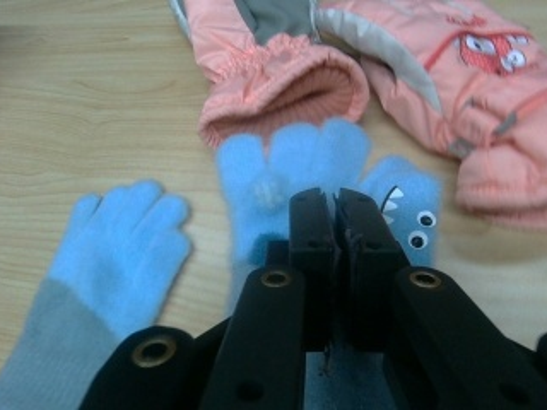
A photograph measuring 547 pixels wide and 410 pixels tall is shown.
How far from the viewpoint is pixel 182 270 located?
0.665 feet

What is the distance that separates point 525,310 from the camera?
0.157 metres

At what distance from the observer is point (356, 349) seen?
75mm

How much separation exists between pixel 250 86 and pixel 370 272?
0.156 m

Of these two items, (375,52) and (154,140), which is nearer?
(375,52)

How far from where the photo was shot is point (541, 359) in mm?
53

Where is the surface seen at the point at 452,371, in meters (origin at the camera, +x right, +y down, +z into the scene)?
(0.024, 0.022, 0.048)

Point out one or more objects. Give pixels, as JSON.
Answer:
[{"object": "light blue knit glove", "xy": [298, 161]}]

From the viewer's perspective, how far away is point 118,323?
18.1 cm

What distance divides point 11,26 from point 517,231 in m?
0.498

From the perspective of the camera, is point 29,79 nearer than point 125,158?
No

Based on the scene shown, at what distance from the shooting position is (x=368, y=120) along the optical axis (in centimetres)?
23.3

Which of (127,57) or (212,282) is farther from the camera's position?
(127,57)

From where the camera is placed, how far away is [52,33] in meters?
0.377

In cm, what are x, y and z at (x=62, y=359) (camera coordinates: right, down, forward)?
(-9.6, 7.0, 17.3)

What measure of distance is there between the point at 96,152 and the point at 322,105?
163 millimetres

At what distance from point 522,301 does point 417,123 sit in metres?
0.101

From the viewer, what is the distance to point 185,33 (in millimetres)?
331
